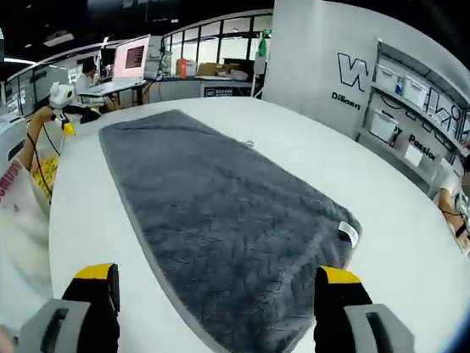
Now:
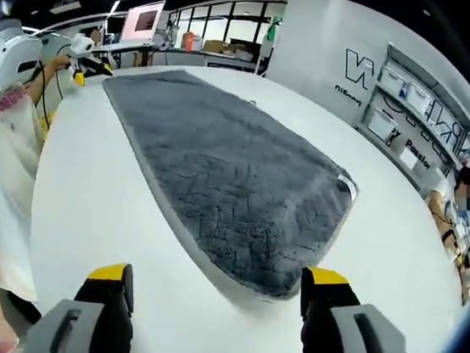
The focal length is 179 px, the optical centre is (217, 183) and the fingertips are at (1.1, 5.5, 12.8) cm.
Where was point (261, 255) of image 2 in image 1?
[255, 331]
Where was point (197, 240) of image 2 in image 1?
[199, 323]
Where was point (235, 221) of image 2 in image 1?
[233, 303]
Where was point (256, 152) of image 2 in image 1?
[254, 218]
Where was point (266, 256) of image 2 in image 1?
[260, 331]
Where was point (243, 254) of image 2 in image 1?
[240, 332]
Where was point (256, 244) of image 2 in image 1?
[251, 322]
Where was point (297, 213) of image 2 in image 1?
[293, 282]
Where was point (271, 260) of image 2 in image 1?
[264, 334]
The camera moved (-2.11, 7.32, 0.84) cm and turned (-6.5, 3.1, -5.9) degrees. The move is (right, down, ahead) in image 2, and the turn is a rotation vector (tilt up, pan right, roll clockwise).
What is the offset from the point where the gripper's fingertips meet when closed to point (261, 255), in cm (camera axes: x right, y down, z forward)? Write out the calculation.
Same point in image 1: (255, 331)
Lens distortion: too large to triangulate
Estimated depth ≈ 13.7 cm
Right of the camera ≈ 3.6 cm
Down from the camera ≈ 6.0 cm
From the fingertips = (right, down, depth) - fingertips = (3.6, 6.0, 13.7) - (1.1, 5.5, 12.8) = (2.5, 0.5, 0.9) cm
Is that point where the fingertips would close? maybe
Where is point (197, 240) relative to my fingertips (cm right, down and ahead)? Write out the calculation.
Same point in image 1: (199, 323)
Lens distortion: too large to triangulate
Estimated depth ≈ 14.3 cm
Right of the camera ≈ -1.7 cm
Down from the camera ≈ 4.8 cm
From the fingertips = (right, down, depth) - fingertips = (-1.7, 4.8, 14.3) - (1.1, 5.5, 12.8) = (-2.8, -0.7, 1.5) cm
Is that point where the fingertips would close? no
